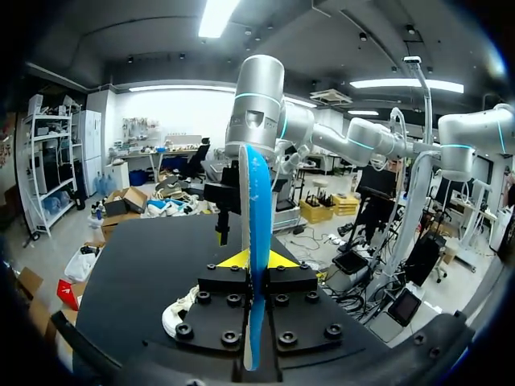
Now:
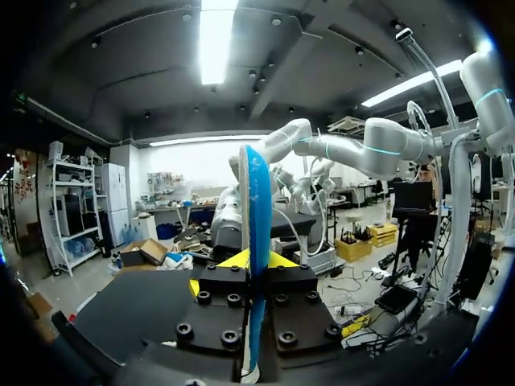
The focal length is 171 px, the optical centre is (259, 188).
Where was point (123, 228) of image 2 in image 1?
[96, 177]
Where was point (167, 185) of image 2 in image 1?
[142, 130]
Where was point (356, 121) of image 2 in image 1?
[340, 95]
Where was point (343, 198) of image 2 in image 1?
[313, 163]
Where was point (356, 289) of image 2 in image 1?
[314, 248]
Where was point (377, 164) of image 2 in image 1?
[354, 153]
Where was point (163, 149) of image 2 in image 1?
[142, 94]
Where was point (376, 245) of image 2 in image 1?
[337, 213]
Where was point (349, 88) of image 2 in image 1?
[341, 64]
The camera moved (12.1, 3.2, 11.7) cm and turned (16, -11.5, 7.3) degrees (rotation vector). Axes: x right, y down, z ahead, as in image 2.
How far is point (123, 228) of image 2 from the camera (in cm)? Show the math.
Match in image 1: (96, 177)
Lens distortion: too large to triangulate
Depth ≈ 307.7 cm
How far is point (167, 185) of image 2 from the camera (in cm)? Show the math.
Match in image 1: (142, 130)
Lens distortion: too large to triangulate
Depth ≈ 439.1 cm
